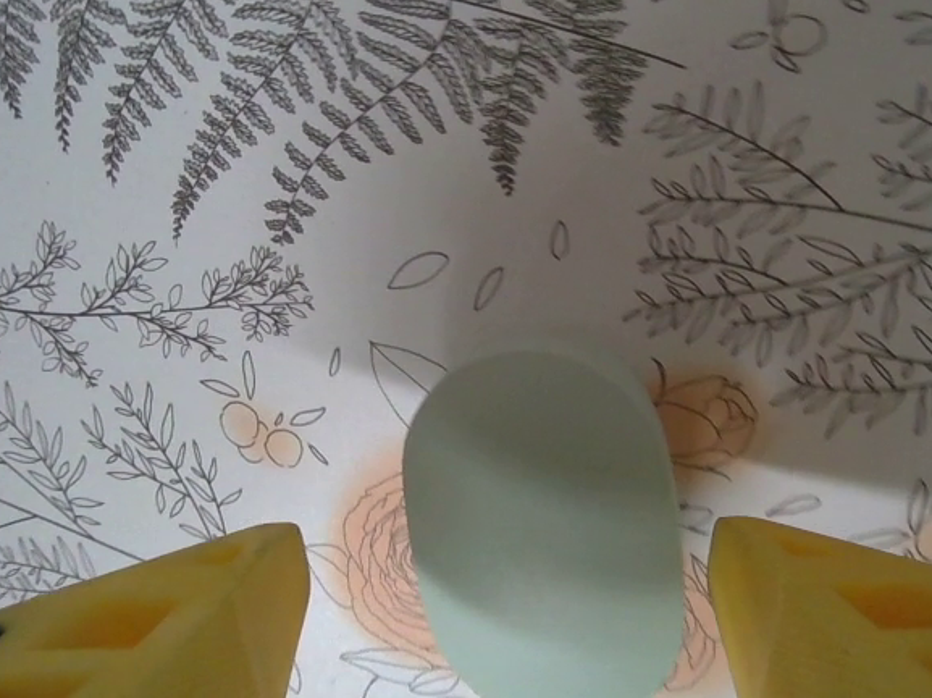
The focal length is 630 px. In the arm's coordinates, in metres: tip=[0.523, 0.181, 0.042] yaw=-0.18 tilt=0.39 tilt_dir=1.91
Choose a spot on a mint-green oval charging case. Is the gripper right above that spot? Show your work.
Mint-green oval charging case: at (537, 464)
Spot straight below the gripper: (508, 550)
Gap right in the image ≈ 0.005 m
Gap up in the image ≈ 0.014 m
Image right, in the arm's axes = (cos(yaw), sin(yaw)) = (cos(-0.18), sin(-0.18)) = (0.984, -0.179)
Image up, in the arm's axes = (-sin(yaw), cos(yaw)) = (0.179, 0.984)
Move = gap right × image right + gap up × image up = 0.005 × (0.984, -0.179) + 0.014 × (0.179, 0.984) = (0.007, 0.013) m
Goal = tip + move = (0.523, 0.181) + (0.007, 0.013) = (0.530, 0.194) m
Distance to move = √(0.007² + 0.013²) = 0.015 m
Lined up (within 0.02 m)? 0.015 < 0.02, so yes
